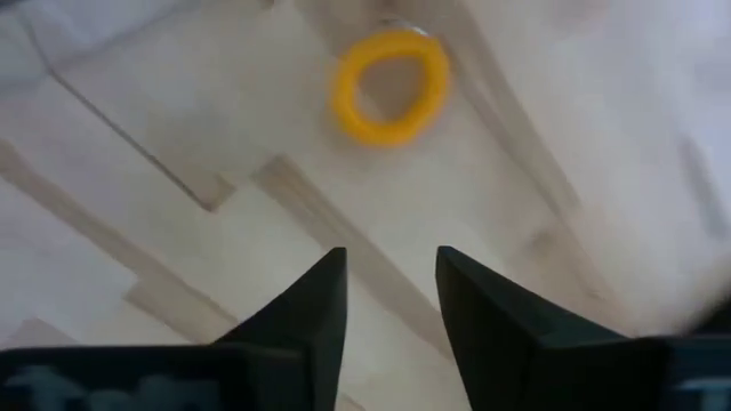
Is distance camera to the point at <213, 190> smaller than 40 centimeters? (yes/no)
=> Yes
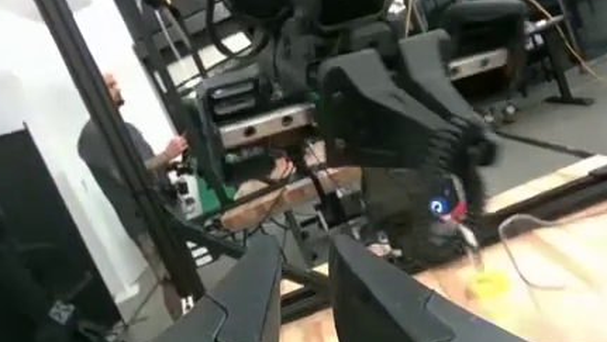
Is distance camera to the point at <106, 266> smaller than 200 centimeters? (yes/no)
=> No
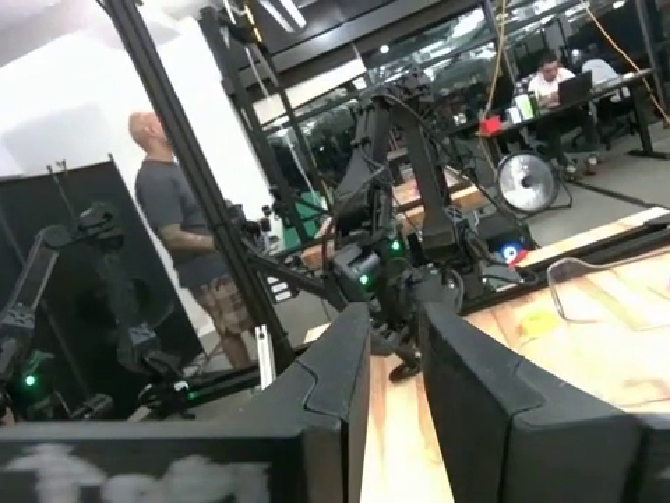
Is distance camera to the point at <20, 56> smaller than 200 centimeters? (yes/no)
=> No
